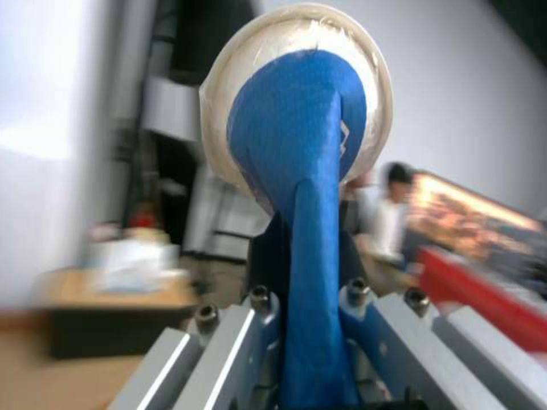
sensor-to-spot at (21, 310) distance = 47.2 centimetres
deeper of the spot at (43, 344) and the spot at (184, 147) = The spot at (184, 147)
depth to the spot at (175, 136) = 249.7 centimetres
closer one (the spot at (96, 280), the spot at (474, 206)) = The spot at (96, 280)
distance camera to the spot at (16, 148) = 42.3 centimetres
